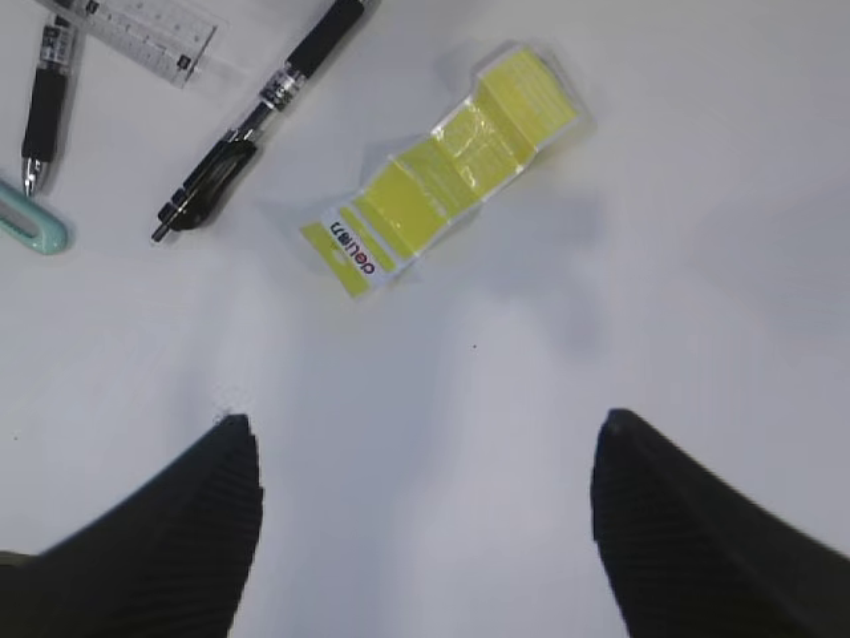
finger alignment to the yellow waste paper at (521,106) (millimetres):
right: 41, up: 35
the teal knife at (24,219) lateral side:
left
side shift to align with the pen at (190,206) (millimetres):
left: 93
